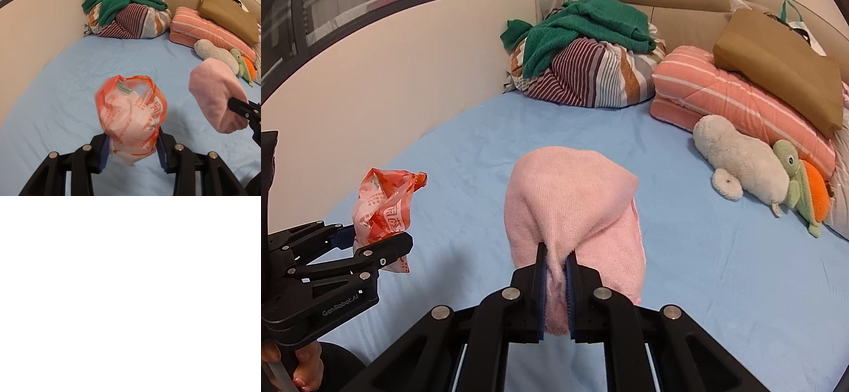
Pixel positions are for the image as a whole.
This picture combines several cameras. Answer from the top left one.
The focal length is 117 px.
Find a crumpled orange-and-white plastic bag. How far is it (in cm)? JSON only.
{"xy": [130, 115], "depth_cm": 8.7}
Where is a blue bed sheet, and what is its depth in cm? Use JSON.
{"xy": [56, 90], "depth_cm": 41.2}
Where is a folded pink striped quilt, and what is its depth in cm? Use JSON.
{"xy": [208, 27], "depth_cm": 46.6}
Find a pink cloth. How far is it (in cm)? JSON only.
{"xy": [217, 96], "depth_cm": 13.0}
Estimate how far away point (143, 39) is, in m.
0.67
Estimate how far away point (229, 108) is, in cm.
12.0
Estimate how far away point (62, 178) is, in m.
0.05
